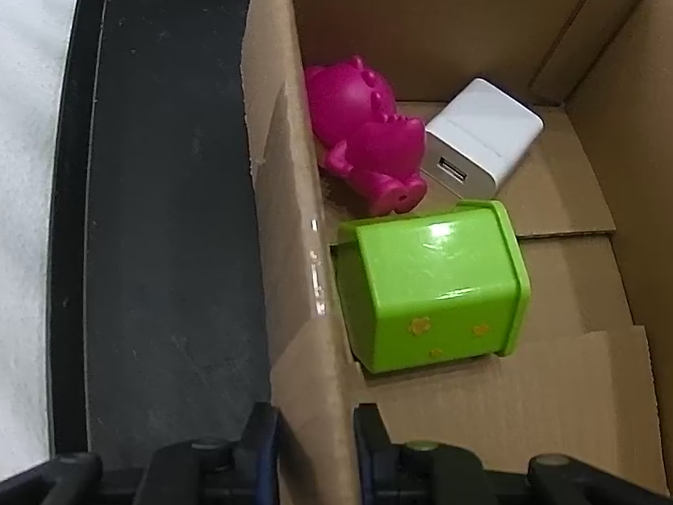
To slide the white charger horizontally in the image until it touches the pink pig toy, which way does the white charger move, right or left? Left
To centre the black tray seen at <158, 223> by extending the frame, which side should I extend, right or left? Left
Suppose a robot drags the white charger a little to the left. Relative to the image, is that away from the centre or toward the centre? Toward the centre
